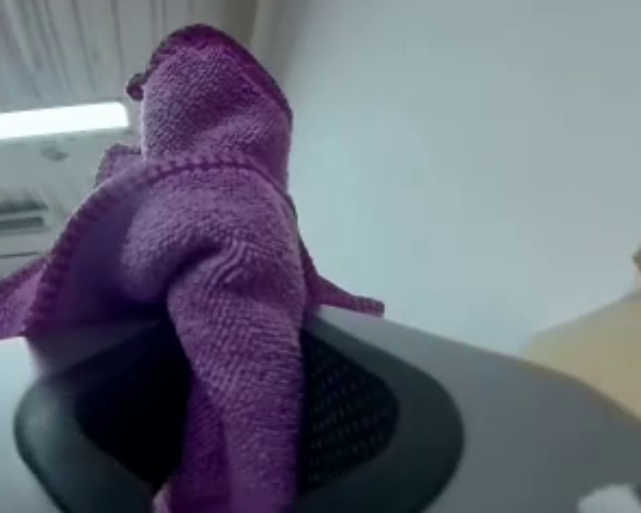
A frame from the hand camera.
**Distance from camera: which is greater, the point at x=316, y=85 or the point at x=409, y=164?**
point at x=316, y=85

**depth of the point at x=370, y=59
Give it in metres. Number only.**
1.02

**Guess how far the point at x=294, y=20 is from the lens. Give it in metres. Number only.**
1.32

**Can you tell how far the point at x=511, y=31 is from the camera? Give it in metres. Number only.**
0.60

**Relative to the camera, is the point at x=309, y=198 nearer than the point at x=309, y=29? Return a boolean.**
False

